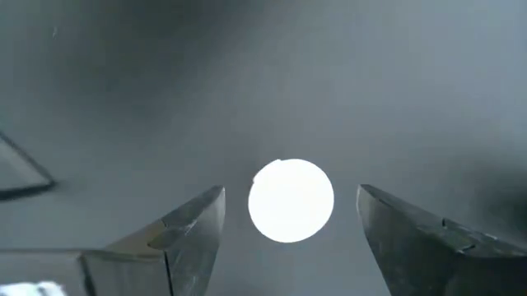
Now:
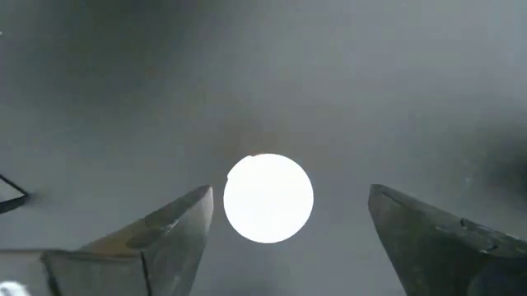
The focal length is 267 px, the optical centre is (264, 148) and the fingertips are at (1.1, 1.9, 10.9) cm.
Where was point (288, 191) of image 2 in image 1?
[312, 193]
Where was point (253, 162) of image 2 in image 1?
[280, 166]
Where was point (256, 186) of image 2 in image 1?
[285, 186]
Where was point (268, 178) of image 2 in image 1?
[295, 179]
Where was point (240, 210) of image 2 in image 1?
[264, 210]
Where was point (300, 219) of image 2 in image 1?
[320, 221]
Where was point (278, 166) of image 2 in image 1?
[304, 171]
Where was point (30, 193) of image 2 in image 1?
[56, 181]
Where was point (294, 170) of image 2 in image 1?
[318, 176]
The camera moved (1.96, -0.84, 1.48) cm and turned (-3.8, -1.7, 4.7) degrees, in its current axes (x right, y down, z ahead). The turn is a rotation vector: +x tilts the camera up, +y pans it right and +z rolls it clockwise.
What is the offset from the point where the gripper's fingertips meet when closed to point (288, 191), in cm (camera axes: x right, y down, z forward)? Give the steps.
Match in image 1: (312, 193)
Lens distortion: small
With the camera's turn undone = (312, 193) rotated by (3.8, 1.7, -4.7) degrees = (323, 171)
Parallax in x = 323 - 288 = 35 px
Pixels from centre = 323 - 264 = 59 px
Depth = (focal length · move right - pixels from centre · move ahead) / parallax = (267 · 1.96 - 59 · 1.48) / 35 = (523.32 - 87.32) / 35 = 436 / 35 = 12.5 cm
Right of the camera = (x - centre x) · depth / focal length = (288 - 264) · 12.5 / 267 = 1.1 cm
Down from the camera = (y - centre y) · depth / focal length = (191 - 148) · 12.5 / 267 = 2.0 cm
Offset = (right, down, depth) - fingertips = (1.1, 2.0, 12.5) - (1.1, 1.9, 10.9) = (0.0, 0.1, 1.6) cm
Between the fingers? maybe
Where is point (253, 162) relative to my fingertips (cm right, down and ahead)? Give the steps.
Match in image 1: (280, 166)
Lens distortion: small
With the camera's turn undone = (280, 166) rotated by (3.8, 1.7, -4.7) degrees = (289, 147)
Parallax in x = 289 - 253 = 36 px
Pixels from centre = 289 - 264 = 25 px
Depth = (focal length · move right - pixels from centre · move ahead) / parallax = (267 · 1.96 - 25 · 1.48) / 36 = (523.32 - 37) / 36 = 486.32 / 36 = 13.5 cm
Right of the camera = (x - centre x) · depth / focal length = (253 - 264) · 13.5 / 267 = -0.6 cm
Down from the camera = (y - centre y) · depth / focal length = (162 - 148) · 13.5 / 267 = 0.7 cm
Offset = (right, down, depth) - fingertips = (-0.6, 0.7, 13.5) - (1.1, 1.9, 10.9) = (-1.7, -1.2, 2.6) cm
Between the fingers? no
